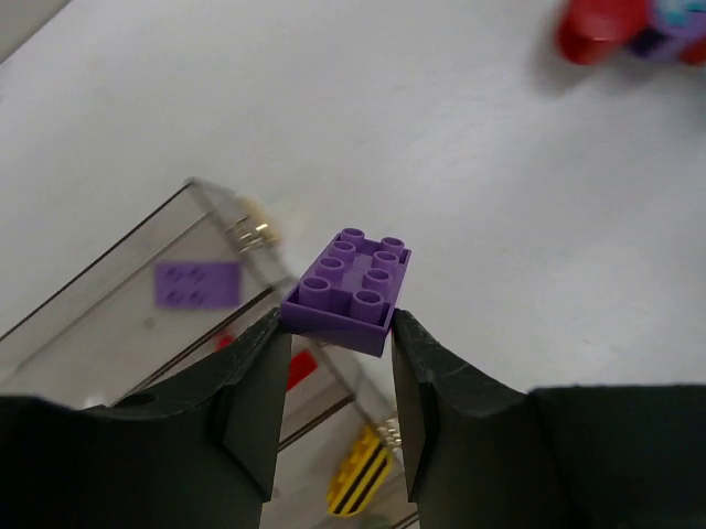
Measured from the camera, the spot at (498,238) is 29.6 centimetres away.
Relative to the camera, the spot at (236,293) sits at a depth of 30.8 centimetres.
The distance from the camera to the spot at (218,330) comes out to 31.4 centimetres.
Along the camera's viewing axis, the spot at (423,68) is 29.3 centimetres out.
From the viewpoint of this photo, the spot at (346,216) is 30.3 centimetres away.
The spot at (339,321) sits 12.4 centimetres from the camera.
